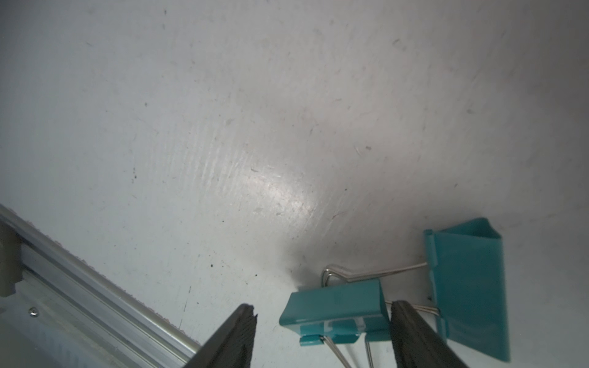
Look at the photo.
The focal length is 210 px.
Query: Please tell me whether the aluminium rail located at (95,287) or the white table located at (223,128) is farther from the camera.
Result: the aluminium rail
Query: Please tell me whether the spot at (424,39) or the spot at (220,79) is farther from the camera.
Result: the spot at (220,79)
Query: Please tell me whether the spot at (168,103) or the spot at (281,43) is farther from the camera.
Result: the spot at (168,103)
Query: Please tell me whether the spot at (497,27) or the spot at (213,85) is farther from the camera.
Result: the spot at (213,85)
Query: How far away does the spot at (336,330) sit from the point where this was shot? Give it in m.
Result: ~0.094 m
